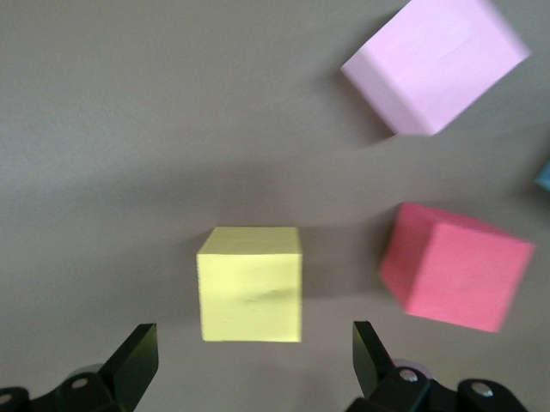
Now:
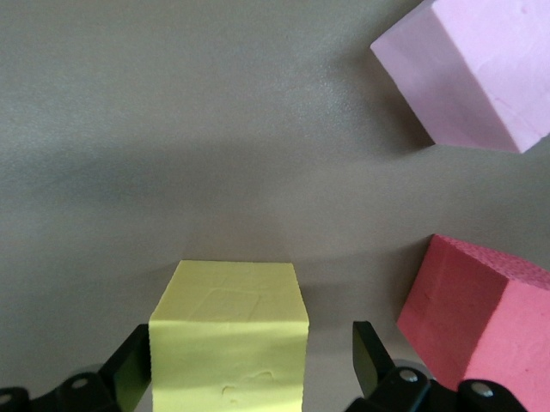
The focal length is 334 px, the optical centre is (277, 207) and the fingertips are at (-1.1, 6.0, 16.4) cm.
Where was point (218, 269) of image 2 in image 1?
[242, 230]
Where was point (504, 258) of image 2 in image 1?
[452, 215]
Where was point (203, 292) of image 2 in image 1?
[231, 242]
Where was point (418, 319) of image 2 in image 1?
[391, 265]
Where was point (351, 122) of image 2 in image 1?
[332, 121]
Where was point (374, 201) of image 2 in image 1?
[354, 179]
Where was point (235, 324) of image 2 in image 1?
[252, 256]
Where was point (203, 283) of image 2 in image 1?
[231, 237]
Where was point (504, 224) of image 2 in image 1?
[458, 192]
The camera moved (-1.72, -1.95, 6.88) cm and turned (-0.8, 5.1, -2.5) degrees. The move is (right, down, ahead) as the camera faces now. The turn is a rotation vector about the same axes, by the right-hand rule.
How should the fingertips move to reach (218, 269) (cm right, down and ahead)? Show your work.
In image 1: (242, 230)
Lens distortion: small
Without the rotation = (242, 230) rotated by (0.8, -5.1, 2.5) degrees = (211, 223)
Disparity in y = 223 - 269 = -46 px
Pixels from centre = 223 - 207 = 16 px
Depth = (focal length * move down - pixels from centre * move ahead) / disparity = (334 * (-1.95) - 16 * 6.88) / (-46) = (-651.3 - 110.08) / (-46) = -761.38 / (-46) = 16.6 cm
Right of the camera = (x - centre x) * depth / focal length = (218 - 277) * 16.6 / 334 = -2.9 cm
Down from the camera = (y - centre y) * depth / focal length = (269 - 207) * 16.6 / 334 = 3.1 cm
From the fingertips = (right, down, depth) - fingertips = (-2.9, 3.1, 16.6) - (-1.1, 6.0, 16.4) = (-1.8, -2.9, 0.2) cm
Would the fingertips close on that exact spot? no
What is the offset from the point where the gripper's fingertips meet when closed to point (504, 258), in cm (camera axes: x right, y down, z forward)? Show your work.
In image 1: (452, 215)
Lens distortion: small
Without the rotation = (452, 215) rotated by (0.8, -5.1, 2.5) degrees = (415, 217)
Disparity in x = 415 - 504 = -89 px
Pixels from centre = 415 - 277 = 138 px
Depth = (focal length * move right - pixels from centre * move ahead) / disparity = (334 * (-1.72) - 138 * 6.88) / (-89) = (-574.48 - 949.44) / (-89) = -1523.92 / (-89) = 17.1 cm
Right of the camera: about 11.8 cm
Down from the camera: about 2.7 cm
From the fingertips = (right, down, depth) - fingertips = (11.8, 2.7, 17.1) - (-1.1, 6.0, 16.4) = (12.9, -3.3, 0.7) cm
Would the fingertips close on that exact spot? no
